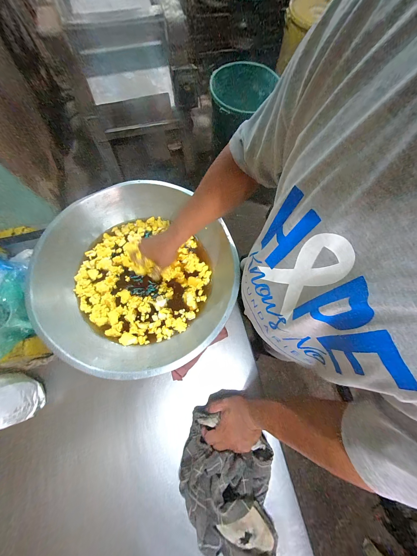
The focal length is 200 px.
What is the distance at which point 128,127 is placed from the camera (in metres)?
1.256

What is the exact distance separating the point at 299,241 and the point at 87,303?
51.2cm

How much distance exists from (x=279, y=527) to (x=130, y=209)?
0.841 meters

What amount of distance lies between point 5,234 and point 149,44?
1468mm

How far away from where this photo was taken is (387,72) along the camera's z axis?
0.454 feet

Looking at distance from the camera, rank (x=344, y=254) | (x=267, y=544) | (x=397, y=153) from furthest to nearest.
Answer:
(x=267, y=544) > (x=344, y=254) > (x=397, y=153)

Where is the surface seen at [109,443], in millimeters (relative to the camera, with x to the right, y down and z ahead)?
(-432, 718, 867)

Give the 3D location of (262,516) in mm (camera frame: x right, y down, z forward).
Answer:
(117, 513, 430)

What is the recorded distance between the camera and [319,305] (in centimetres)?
21.5

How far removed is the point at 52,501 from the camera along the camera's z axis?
690mm

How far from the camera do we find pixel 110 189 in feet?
1.738

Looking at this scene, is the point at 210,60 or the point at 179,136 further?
the point at 210,60

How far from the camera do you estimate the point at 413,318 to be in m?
0.141

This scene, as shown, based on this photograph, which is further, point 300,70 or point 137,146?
point 137,146

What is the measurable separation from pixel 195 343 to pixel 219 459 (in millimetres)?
249

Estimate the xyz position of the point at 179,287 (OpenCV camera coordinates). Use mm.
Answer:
(-77, 26, 531)

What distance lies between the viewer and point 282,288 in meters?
0.288

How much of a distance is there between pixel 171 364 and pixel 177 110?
153.2cm

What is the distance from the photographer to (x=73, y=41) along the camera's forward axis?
1.011 metres

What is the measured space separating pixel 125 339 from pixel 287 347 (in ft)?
1.212

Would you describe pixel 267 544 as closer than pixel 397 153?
No

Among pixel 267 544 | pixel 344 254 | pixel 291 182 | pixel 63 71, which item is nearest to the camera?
pixel 344 254

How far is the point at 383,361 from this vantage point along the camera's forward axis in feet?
0.535
